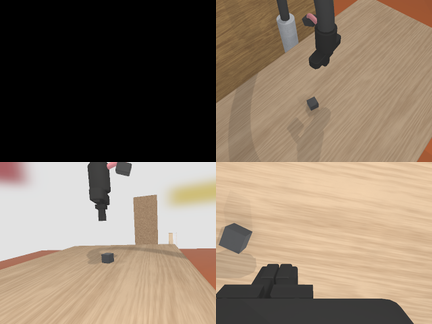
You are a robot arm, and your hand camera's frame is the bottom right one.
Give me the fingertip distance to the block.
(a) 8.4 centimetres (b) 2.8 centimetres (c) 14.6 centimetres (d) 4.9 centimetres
c
